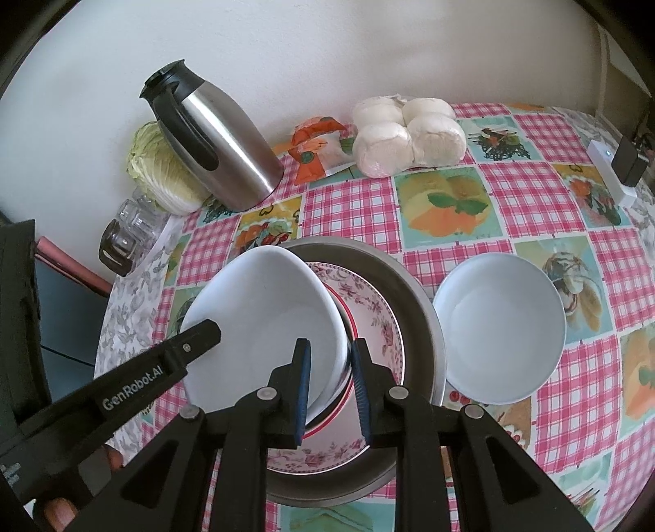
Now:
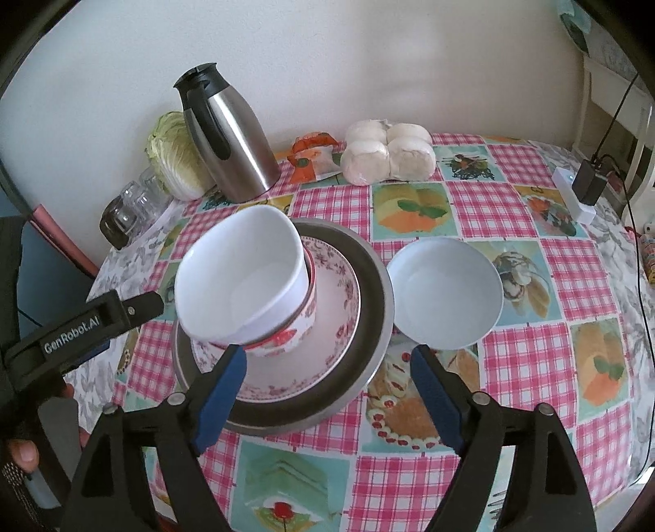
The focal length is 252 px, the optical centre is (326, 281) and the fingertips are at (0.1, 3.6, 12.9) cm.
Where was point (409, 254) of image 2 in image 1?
[456, 278]
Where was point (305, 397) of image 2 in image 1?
[348, 469]
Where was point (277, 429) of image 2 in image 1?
[323, 501]
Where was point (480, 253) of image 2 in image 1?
[534, 266]
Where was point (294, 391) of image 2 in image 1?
[335, 464]
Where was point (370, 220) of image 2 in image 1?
[398, 222]
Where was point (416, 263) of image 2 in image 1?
[465, 287]
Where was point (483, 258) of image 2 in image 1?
[537, 271]
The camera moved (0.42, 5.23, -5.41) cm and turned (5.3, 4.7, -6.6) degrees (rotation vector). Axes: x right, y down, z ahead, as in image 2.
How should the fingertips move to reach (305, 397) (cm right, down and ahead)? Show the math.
Same point in image 1: (348, 469)
Lens distortion: too large to triangulate
Estimated depth ≈ 17.8 cm
Right of the camera ≈ -1.6 cm
Down from the camera ≈ 8.9 cm
From the fingertips = (right, down, depth) - fingertips = (-1.6, 8.9, 17.8) - (0.1, 3.6, 12.9) = (-1.7, 5.3, 4.9) cm
Between the fingers? no
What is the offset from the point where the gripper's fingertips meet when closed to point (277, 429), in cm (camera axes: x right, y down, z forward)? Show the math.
Same point in image 1: (323, 501)
Lens distortion: too large to triangulate
Estimated depth ≈ 16.5 cm
Right of the camera ≈ -3.7 cm
Down from the camera ≈ 11.2 cm
From the fingertips = (right, down, depth) - fingertips = (-3.7, 11.2, 16.5) - (0.1, 3.6, 12.9) = (-3.8, 7.6, 3.6) cm
Between the fingers? no
